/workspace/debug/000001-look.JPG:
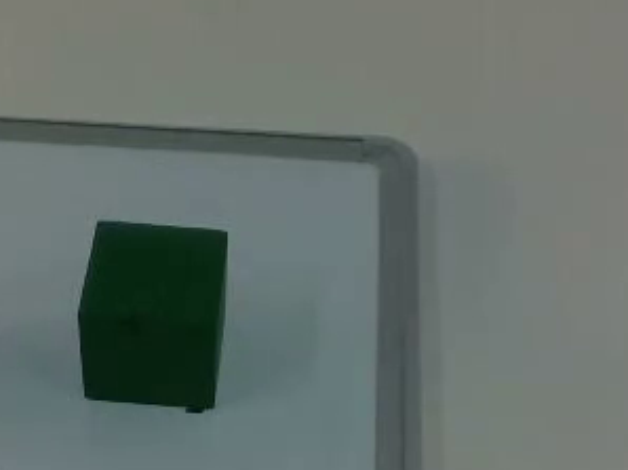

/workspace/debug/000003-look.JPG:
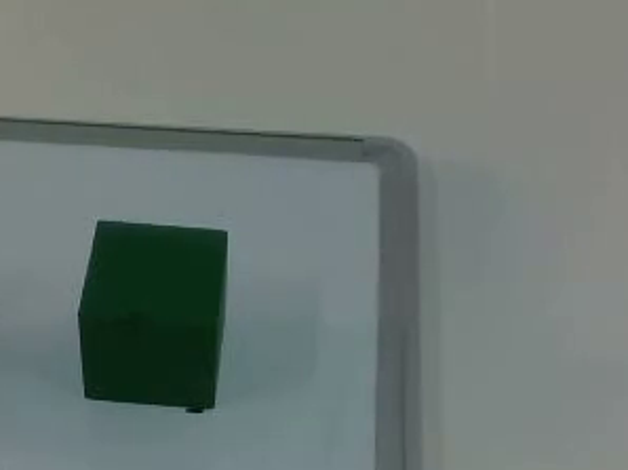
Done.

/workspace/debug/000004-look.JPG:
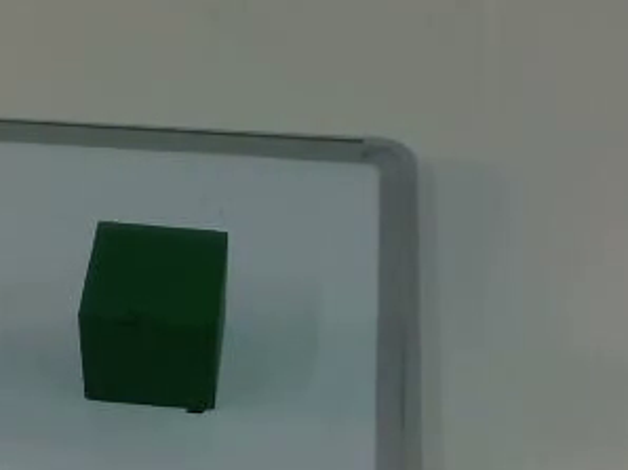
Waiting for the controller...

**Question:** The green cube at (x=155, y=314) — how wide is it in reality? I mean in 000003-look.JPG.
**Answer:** About 2.0 inches across.

